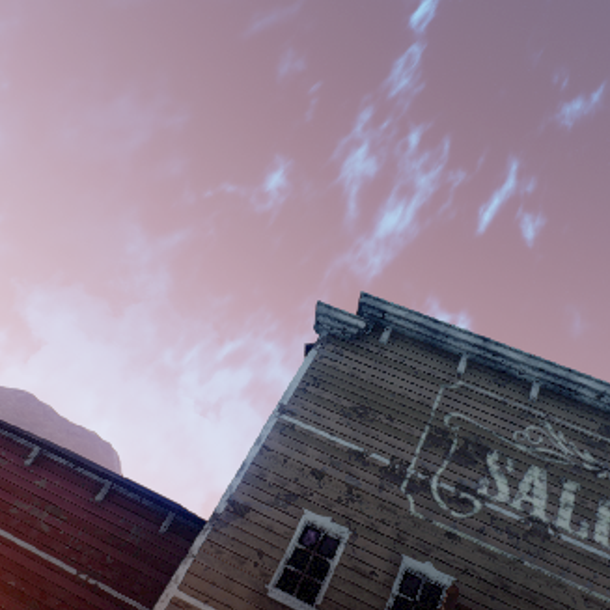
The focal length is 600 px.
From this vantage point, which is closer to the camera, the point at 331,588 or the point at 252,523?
the point at 331,588

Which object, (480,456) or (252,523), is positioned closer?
(252,523)

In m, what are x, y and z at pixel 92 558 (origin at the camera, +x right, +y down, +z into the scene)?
(-4.74, 5.76, 13.27)

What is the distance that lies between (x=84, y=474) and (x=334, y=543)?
22.2ft

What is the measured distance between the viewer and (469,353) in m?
13.9

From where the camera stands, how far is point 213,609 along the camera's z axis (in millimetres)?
9971

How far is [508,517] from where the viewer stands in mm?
11298

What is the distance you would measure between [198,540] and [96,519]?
14.3ft

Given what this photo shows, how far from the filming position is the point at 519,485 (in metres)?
11.8

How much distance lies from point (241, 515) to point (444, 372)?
5655 millimetres

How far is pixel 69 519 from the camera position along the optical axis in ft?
45.5

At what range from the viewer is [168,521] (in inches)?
544

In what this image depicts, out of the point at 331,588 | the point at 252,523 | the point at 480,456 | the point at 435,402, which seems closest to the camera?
the point at 331,588

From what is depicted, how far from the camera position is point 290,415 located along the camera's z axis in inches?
500

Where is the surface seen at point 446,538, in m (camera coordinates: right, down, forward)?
(2.71, 4.46, 10.99)

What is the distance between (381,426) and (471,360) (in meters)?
2.93

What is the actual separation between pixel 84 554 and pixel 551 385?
11.3 m

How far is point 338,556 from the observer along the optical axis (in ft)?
34.9

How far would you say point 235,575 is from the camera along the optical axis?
10.4m

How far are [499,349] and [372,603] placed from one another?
6467mm

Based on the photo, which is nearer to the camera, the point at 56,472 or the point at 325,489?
the point at 325,489

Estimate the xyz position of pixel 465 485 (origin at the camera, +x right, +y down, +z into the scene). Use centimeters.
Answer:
(326, 369, 1172)

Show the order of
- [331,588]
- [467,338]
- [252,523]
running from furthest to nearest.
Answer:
[467,338]
[252,523]
[331,588]
